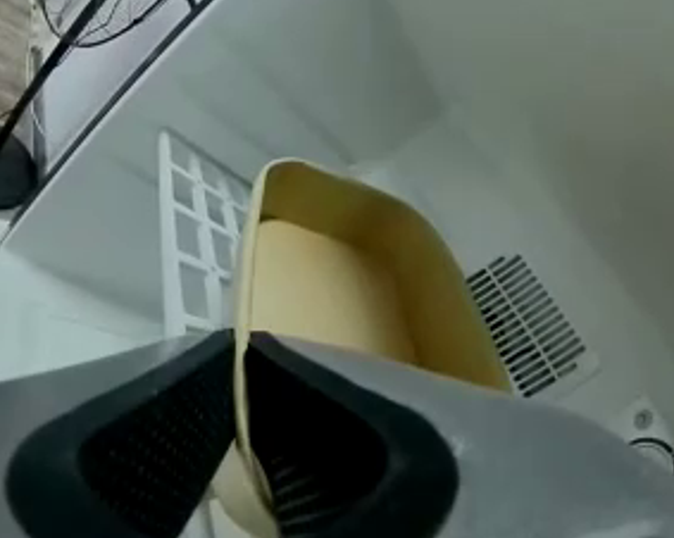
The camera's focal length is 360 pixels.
**Question:** Quick one: pixel (91,165) or pixel (408,84), which is farther out from the camera?
**Answer:** pixel (408,84)

**Question:** In terms of distance from the camera, by what margin does pixel (53,341) exceed pixel (560,134) (m)? Digits only.
**Answer:** 0.114

**Question:** Camera-to-pixel (301,84) range (m)? Digits only.
**Answer:** 0.227

**Question:** Depth-wise, how much farther is pixel (470,224) than pixel (525,89) (m)? Digits only.
**Answer:** 0.105

**Question:** Length of the straight line joining pixel (53,341) and pixel (408,84) (m)? Digits only.
**Answer:** 0.389

**Question:** I want to know how far pixel (560,134) is from pixel (301,84). Report lengths in m. Digits only.
**Answer:** 0.163

